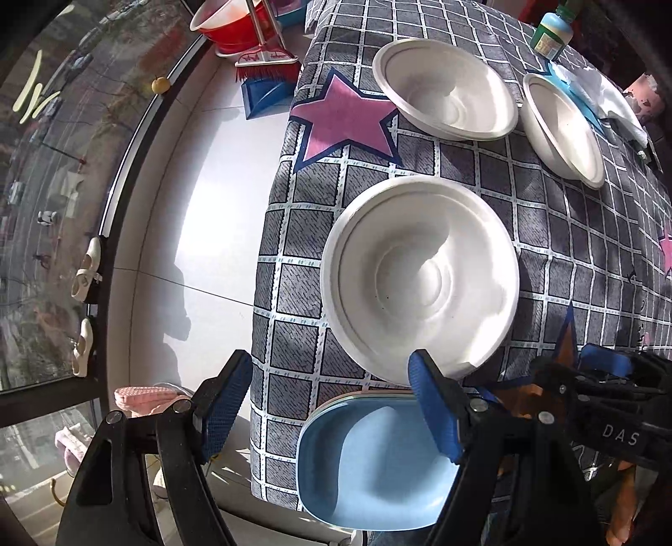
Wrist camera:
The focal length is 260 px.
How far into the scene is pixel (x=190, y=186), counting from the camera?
32.4 inches
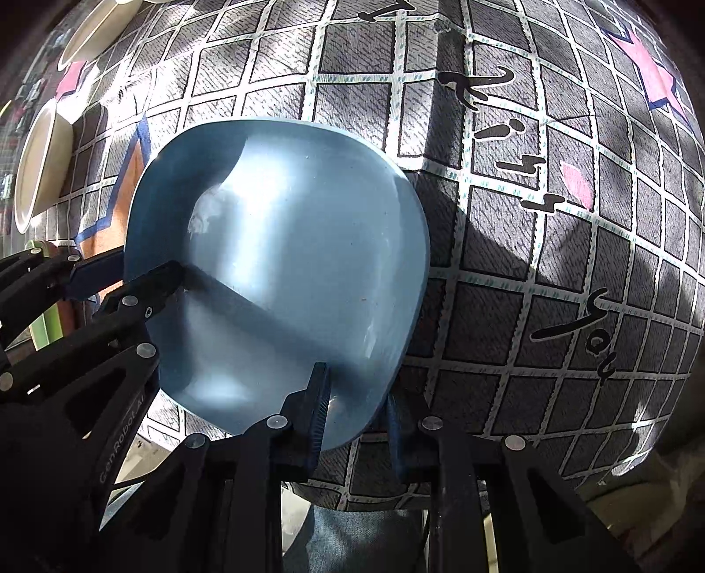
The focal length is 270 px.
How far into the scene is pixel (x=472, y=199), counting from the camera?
4.4 inches
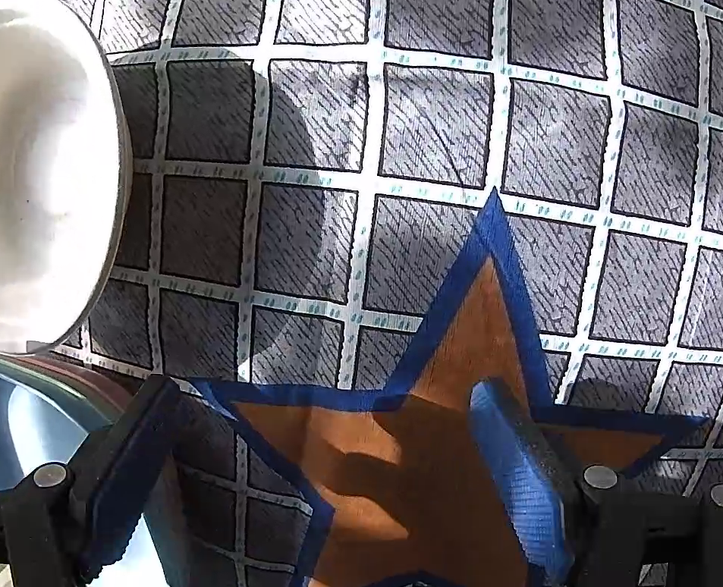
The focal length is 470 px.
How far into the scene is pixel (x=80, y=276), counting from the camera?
5.3 inches
